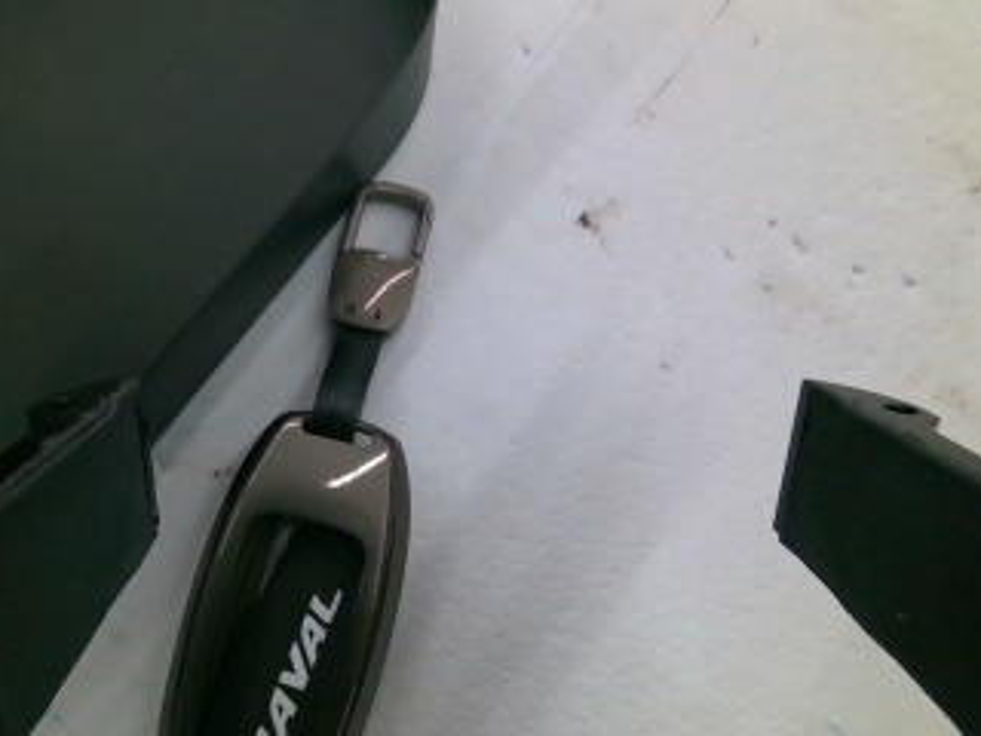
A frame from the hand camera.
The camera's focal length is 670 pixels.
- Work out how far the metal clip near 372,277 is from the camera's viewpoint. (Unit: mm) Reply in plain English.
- Measured from the camera, the metal clip near 372,277 is 163 mm away.
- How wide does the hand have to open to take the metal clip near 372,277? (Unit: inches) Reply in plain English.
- Edge to edge, the metal clip near 372,277 spans 0.8 in.
